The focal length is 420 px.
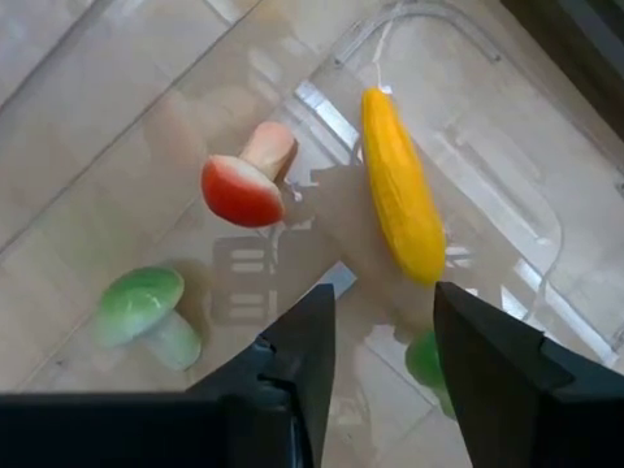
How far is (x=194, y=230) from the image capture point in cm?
15.3

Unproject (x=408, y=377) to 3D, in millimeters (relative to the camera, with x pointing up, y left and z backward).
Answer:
(-52, -35, -151)

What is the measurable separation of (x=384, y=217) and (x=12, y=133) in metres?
0.135

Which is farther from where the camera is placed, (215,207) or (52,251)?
(52,251)

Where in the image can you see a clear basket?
[549, 195]

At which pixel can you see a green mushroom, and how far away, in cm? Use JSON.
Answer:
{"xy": [147, 312], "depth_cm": 12.8}

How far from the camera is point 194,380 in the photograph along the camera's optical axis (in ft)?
0.514

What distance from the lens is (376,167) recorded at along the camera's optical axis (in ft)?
0.440

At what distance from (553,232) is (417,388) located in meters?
0.074

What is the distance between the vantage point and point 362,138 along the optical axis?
5.80 inches

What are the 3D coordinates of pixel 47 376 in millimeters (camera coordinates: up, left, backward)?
(-52, 96, -160)

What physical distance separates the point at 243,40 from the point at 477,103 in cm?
8.5

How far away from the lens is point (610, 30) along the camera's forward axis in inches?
4.85

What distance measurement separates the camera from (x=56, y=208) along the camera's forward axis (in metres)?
0.156

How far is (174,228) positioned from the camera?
0.154 metres

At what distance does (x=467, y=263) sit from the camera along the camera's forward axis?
0.483 ft

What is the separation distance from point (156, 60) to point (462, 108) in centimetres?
10.8

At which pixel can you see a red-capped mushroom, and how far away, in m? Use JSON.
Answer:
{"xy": [245, 182], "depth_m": 0.123}
